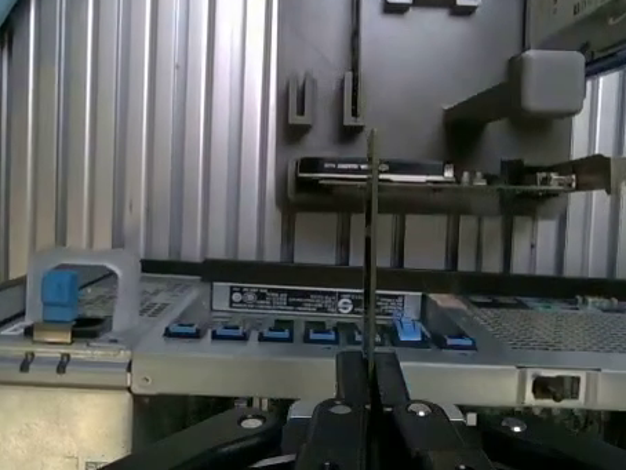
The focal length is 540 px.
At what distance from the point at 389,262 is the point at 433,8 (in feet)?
0.593

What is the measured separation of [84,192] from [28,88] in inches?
3.21

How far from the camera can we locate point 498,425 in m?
0.101

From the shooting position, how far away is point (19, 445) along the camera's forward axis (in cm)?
22.4

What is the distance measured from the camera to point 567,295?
376 millimetres

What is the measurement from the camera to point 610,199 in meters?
0.393

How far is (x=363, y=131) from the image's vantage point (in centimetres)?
37.4

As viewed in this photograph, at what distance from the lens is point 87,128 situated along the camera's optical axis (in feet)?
1.234

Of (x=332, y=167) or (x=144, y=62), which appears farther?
(x=144, y=62)

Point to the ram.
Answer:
[371,235]

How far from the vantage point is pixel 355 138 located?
374 mm

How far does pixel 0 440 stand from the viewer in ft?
0.733

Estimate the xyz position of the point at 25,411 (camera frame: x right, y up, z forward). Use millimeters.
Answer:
(-116, -71, 223)

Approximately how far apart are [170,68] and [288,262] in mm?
160

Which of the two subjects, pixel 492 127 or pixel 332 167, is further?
pixel 492 127

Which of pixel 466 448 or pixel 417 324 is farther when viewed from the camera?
pixel 417 324

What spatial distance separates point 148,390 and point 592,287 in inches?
12.03

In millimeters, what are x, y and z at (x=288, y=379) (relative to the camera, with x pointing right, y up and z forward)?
(-10, -58, 221)
